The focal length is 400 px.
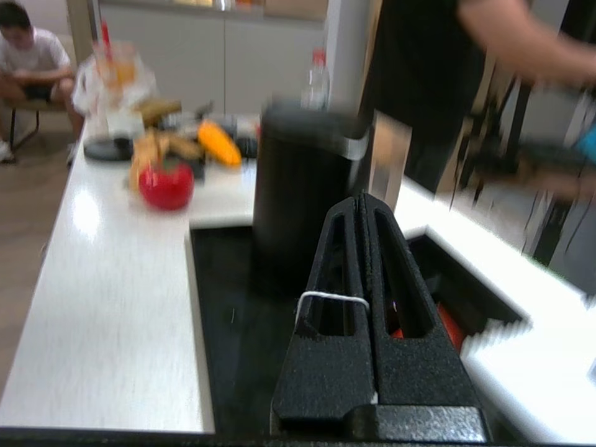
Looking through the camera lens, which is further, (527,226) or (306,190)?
(527,226)

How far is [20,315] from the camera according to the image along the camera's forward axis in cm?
158.2

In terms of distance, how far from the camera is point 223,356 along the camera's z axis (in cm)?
35.5

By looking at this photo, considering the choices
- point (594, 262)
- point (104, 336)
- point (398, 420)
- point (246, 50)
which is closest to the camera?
point (398, 420)

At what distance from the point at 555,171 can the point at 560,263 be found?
22.31 inches

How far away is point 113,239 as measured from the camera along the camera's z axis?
0.535 meters

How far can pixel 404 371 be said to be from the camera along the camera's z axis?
70mm

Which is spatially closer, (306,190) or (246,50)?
(306,190)

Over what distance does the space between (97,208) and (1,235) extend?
6.203ft

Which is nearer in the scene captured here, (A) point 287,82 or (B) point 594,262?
(B) point 594,262

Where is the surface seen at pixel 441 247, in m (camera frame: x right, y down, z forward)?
(0.141, 0.023, 0.384)

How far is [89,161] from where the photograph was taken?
2.557 feet

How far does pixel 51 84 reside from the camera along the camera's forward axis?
2839 mm

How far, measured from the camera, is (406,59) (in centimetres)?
92.9

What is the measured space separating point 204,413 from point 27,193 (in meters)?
2.738

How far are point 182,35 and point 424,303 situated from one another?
2.012 meters

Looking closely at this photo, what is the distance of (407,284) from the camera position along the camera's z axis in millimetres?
93

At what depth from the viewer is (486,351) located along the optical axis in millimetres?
172

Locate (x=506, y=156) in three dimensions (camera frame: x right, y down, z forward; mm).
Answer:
(547, -178, 1009)

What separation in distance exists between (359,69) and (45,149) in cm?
254.8

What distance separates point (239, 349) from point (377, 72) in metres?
0.869

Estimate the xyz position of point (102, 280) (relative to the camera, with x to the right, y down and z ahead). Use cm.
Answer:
(-21.6, 6.3, 45.5)

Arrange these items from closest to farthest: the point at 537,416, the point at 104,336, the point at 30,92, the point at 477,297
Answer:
the point at 537,416 → the point at 477,297 → the point at 104,336 → the point at 30,92
